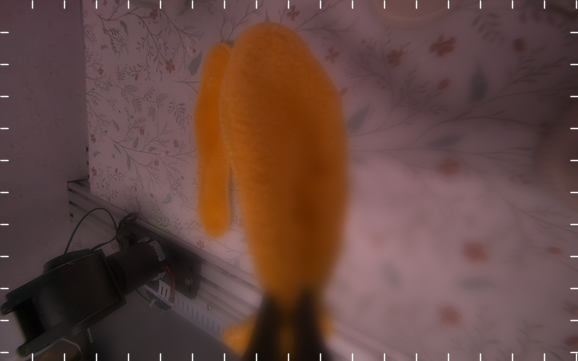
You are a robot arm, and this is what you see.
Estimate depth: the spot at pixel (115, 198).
~398 mm
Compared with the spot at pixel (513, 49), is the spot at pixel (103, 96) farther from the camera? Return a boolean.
True
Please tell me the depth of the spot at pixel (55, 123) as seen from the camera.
~425 mm
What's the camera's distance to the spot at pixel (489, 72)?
~160 mm
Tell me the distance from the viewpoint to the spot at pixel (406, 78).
~183 mm
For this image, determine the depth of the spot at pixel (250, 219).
~82 mm
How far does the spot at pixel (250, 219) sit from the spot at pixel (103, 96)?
~462 mm
